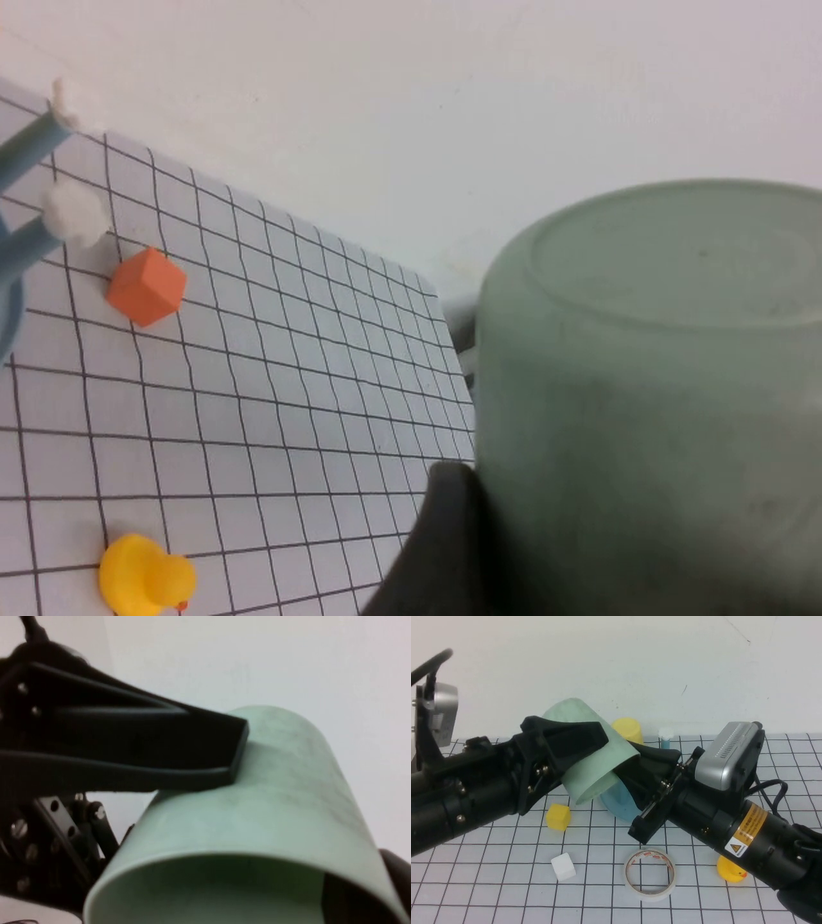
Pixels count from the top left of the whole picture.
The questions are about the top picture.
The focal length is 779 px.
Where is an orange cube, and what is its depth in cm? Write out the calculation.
Position in the image: (145, 284)
Endpoints: (119, 266), (175, 311)
Size in the image = sqrt((175 - 119)**2 + (311 - 266)**2) = 72 px
Real size ~ 3.9 cm
Distance = focal length * real size / size in the image = 779 * 3.9 / 72 = 42.2 cm
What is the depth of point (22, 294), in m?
0.37
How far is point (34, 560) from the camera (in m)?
0.34
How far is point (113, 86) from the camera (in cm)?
47.6
